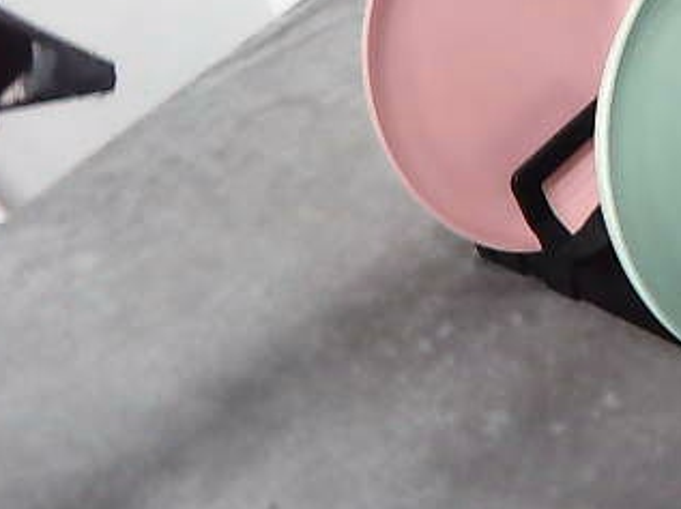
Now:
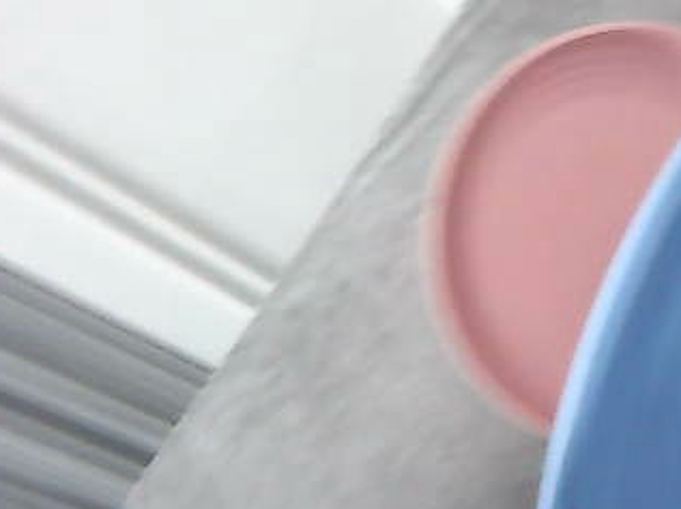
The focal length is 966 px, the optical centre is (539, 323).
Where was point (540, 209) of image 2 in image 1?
[451, 19]
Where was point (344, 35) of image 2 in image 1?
[179, 14]
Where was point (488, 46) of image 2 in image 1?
out of view
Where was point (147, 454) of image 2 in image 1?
out of view
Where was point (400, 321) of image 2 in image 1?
[233, 189]
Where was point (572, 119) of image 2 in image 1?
out of view
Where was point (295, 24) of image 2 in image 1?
out of view
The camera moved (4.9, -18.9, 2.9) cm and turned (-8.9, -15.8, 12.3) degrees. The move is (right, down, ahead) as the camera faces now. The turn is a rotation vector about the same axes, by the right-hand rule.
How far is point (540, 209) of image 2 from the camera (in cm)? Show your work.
Match in image 1: (451, 19)
Lens distortion: small
Without the rotation = (451, 19) rotated by (8.9, 15.8, -12.3) degrees = (636, -158)
Shift in y = -158 − 209 = -367 px
Pixels from centre = -158 − 323 = -481 px
Depth = (focal length × move down − pixels from centre × move ahead) / shift = (966 × (-18.9) − (-481) × 2.9) / (-367) = (-18257.4 − (-1394.9)) / (-367) = -16862.5 / (-367) = 45.9 cm
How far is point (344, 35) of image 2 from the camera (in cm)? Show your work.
Match in image 1: (179, 14)
Lens distortion: small
Without the rotation = (179, 14) rotated by (8.9, 15.8, -12.3) degrees = (376, -75)
Shift in y = -75 − 35 = -110 px
Pixels from centre = -75 − 323 = -398 px
Depth = (focal length × move down − pixels from centre × move ahead) / shift = (966 × (-18.9) − (-398) × 2.9) / (-110) = (-18257.4 − (-1154.2)) / (-110) = -17103.2 / (-110) = 155.5 cm
